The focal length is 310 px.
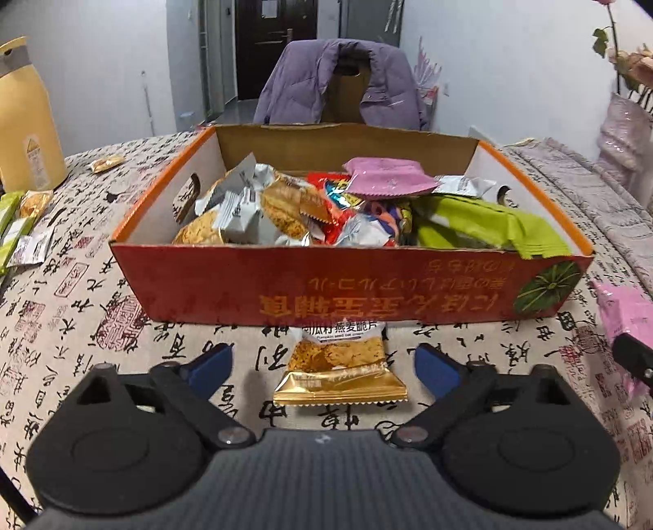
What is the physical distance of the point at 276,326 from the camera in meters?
0.200

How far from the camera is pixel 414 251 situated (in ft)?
0.495

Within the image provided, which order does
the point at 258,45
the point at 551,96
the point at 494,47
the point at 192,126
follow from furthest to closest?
the point at 258,45
the point at 192,126
the point at 494,47
the point at 551,96

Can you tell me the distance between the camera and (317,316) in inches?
7.47

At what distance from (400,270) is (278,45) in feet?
15.540

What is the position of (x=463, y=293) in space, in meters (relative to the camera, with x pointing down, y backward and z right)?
(0.014, -0.179, 0.087)

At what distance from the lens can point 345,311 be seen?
0.611 feet

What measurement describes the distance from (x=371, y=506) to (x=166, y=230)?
0.744ft

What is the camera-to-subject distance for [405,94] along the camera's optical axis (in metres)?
0.949

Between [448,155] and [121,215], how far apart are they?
0.404 m

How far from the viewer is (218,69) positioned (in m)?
3.016

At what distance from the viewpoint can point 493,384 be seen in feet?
0.272

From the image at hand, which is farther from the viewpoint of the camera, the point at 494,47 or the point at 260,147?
the point at 494,47

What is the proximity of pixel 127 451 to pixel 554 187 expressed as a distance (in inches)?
24.73

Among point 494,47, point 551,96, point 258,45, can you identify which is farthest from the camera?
point 258,45

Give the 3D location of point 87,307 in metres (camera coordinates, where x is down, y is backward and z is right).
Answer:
(0.030, -0.198, -0.199)

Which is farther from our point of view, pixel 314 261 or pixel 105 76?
pixel 105 76

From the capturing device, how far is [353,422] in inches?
6.05

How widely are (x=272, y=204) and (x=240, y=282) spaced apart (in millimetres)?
60

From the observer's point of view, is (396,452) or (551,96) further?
(551,96)

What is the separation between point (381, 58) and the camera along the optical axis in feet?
2.849

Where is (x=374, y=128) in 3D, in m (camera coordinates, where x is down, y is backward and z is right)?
(-0.166, -0.322, 0.058)

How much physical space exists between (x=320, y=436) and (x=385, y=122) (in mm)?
1105
